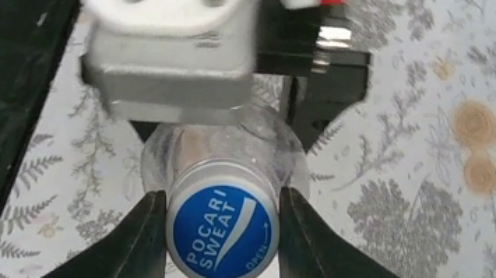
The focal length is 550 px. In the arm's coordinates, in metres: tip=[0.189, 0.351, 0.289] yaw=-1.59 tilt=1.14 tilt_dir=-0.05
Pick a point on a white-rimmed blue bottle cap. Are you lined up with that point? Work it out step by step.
White-rimmed blue bottle cap: pixel (221, 206)
Where the gripper would land, going straight down: (224, 202)
Error right in the image ≈ -0.001 m
Error up in the image ≈ -0.003 m
Image right, in the arm's axes = (cos(yaw), sin(yaw)) = (cos(-1.59), sin(-1.59)) = (-0.019, -1.000)
Image up, in the arm's axes = (-sin(yaw), cos(yaw)) = (1.000, -0.019)
Move = error right × image right + error up × image up = -0.001 × (-0.019, -1.000) + (-0.003) × (1.000, -0.019) = (-0.003, 0.001) m
New position = tip + move = (0.189, 0.351) + (-0.003, 0.001) = (0.186, 0.352) m
Length of the move = √((-0.003)² + 0.001²) = 0.003 m
Lined up (within 0.02 m)? 0.003 < 0.02, so yes
